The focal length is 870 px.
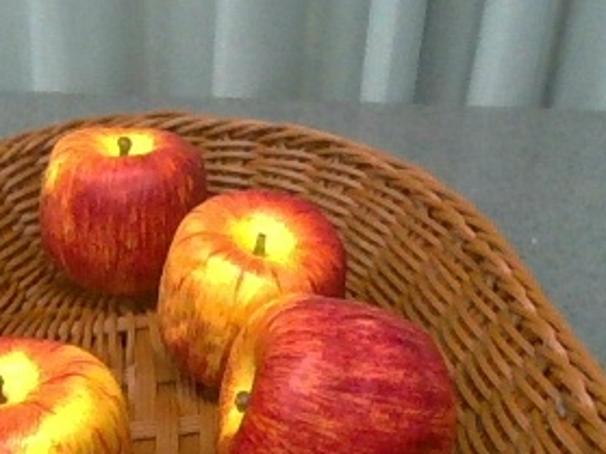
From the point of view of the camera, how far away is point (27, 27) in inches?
24.33

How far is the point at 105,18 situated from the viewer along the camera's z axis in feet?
2.06

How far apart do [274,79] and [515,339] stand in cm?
41.1

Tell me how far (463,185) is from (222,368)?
0.923 feet

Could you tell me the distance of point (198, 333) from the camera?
0.30m

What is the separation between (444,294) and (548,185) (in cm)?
23.9

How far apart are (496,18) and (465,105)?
0.218ft

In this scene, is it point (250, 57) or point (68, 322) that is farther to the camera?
point (250, 57)

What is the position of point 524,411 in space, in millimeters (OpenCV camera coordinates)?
(67, 56, 270)

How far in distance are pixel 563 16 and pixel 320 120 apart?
199 mm

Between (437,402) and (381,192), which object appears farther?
(381,192)

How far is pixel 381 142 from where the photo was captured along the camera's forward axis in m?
0.59

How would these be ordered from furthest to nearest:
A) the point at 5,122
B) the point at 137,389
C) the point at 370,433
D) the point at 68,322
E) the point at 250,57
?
the point at 250,57 > the point at 5,122 > the point at 68,322 > the point at 137,389 > the point at 370,433

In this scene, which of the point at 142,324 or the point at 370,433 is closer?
the point at 370,433

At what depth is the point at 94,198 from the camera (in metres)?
0.33

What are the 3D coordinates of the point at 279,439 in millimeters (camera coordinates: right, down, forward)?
(-7, 57, 233)

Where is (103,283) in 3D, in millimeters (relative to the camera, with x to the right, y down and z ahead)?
(-81, 23, 344)

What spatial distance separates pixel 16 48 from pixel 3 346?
0.45 m

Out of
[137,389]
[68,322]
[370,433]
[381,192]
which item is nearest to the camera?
[370,433]

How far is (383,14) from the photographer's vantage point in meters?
0.63

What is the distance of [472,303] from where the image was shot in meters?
0.32

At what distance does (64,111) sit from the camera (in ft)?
1.98

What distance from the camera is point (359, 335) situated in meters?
0.24
